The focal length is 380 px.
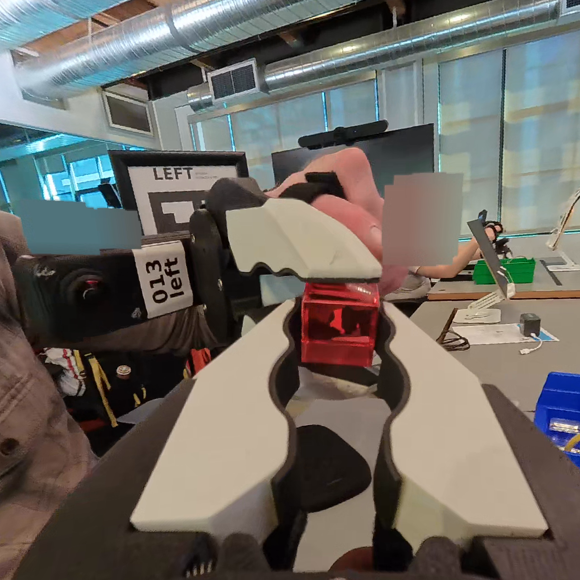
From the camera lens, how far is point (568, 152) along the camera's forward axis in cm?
412.2

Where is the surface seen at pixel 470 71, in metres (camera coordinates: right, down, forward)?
(2.099, -2.400, 4.517)

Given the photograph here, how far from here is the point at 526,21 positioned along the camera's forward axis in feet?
11.98

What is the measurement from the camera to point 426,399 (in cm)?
8.2

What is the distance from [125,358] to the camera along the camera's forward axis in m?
1.71

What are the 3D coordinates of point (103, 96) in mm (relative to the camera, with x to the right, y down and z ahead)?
(-2216, -2261, 5454)

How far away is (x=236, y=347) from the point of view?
10.7 centimetres

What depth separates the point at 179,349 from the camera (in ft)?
1.46

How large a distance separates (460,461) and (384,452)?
0.048ft

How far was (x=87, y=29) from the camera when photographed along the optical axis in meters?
4.51

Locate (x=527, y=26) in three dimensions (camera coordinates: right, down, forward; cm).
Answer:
(223.6, -237.7, 368.7)

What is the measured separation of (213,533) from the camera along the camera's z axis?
0.06 meters

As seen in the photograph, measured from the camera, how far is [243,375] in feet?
0.31
